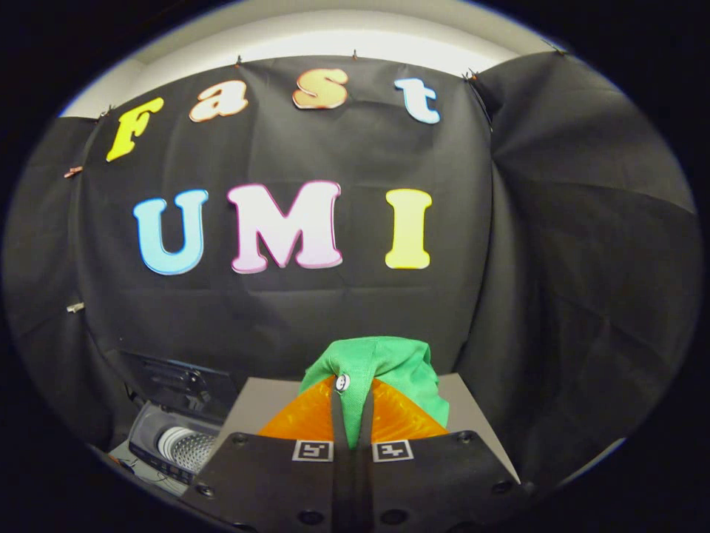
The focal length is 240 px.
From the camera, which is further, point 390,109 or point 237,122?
point 390,109

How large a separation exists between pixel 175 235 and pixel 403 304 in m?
0.850

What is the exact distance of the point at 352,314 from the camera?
0.807 metres

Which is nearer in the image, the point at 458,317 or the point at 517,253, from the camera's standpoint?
the point at 517,253

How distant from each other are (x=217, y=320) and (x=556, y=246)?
1107 mm

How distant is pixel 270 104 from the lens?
636 mm

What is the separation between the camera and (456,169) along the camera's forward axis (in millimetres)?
754

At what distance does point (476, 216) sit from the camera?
2.520 ft

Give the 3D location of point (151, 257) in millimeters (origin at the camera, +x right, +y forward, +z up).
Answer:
(-745, 654, 47)

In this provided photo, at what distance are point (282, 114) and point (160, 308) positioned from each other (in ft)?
3.006

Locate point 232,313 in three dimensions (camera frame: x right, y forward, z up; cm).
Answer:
(-42.0, 74.2, -18.0)

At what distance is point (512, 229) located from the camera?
2.233 feet

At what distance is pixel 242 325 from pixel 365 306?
17.16 inches

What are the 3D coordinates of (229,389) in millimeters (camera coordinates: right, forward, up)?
(-263, 394, -288)

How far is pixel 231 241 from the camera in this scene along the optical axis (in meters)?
0.707

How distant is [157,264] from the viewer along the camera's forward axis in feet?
2.174

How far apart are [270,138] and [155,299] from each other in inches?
30.67

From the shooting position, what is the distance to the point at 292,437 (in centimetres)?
6.6

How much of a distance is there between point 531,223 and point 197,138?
1168 millimetres

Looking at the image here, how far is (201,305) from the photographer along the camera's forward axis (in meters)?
0.718
